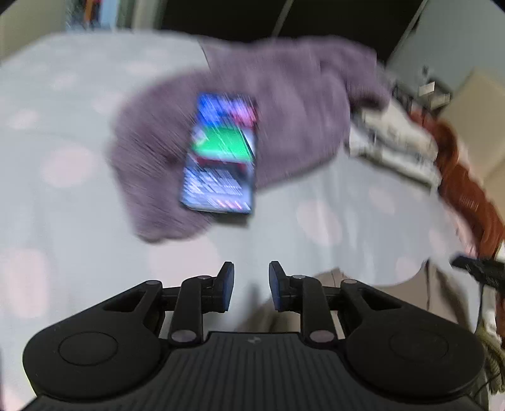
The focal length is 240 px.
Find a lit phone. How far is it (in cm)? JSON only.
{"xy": [221, 152], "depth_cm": 25.5}
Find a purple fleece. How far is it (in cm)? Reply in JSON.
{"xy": [284, 111], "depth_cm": 30.6}
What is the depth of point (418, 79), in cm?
112.6
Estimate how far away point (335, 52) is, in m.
0.473
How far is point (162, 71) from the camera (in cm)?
42.6
